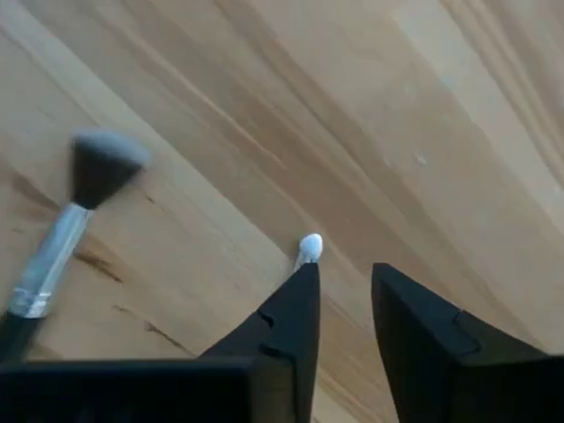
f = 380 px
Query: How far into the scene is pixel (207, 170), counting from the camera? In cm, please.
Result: Estimated at 14.3 centimetres.
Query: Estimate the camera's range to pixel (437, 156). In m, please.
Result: About 0.145 metres from the camera.
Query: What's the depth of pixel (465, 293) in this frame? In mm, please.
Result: Maybe 158 millimetres.
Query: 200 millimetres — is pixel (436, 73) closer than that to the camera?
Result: yes
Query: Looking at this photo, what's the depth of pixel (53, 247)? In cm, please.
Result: Its depth is about 14.2 centimetres.
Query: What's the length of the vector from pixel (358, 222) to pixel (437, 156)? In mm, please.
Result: Around 40 millimetres, point to point.
